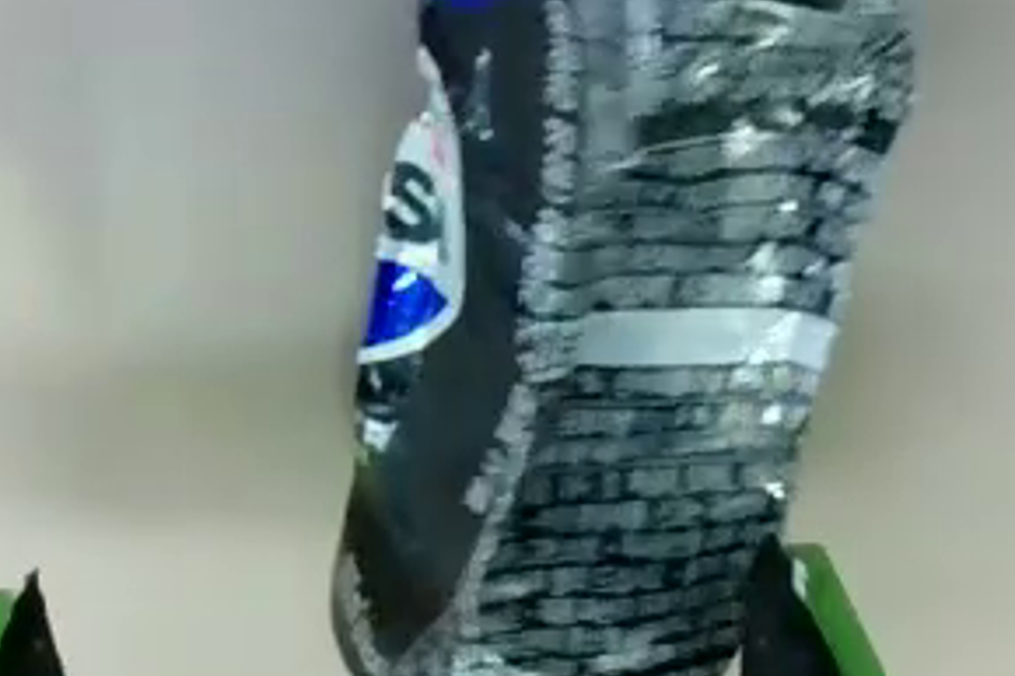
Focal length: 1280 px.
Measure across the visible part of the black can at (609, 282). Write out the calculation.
True size ≈ 5.0 cm
Edge pixels: (380, 244), (835, 321)
Apparent size = √((835 − 380)² + (321 − 244)²) = 461 px
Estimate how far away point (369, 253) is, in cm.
17.1
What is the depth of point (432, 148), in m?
0.132
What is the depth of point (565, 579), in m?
0.136
